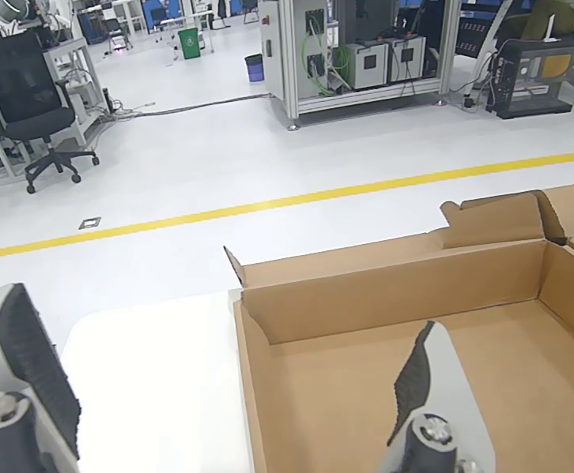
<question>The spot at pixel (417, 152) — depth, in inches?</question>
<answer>101.5</answer>
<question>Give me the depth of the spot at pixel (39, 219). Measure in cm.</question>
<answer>229.0</answer>
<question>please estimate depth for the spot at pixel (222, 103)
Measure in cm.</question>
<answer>395.5</answer>
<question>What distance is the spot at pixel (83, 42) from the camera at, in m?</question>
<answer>3.787</answer>
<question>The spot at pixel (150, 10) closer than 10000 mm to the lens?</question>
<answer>Yes</answer>
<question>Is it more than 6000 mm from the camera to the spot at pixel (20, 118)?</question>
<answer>No</answer>
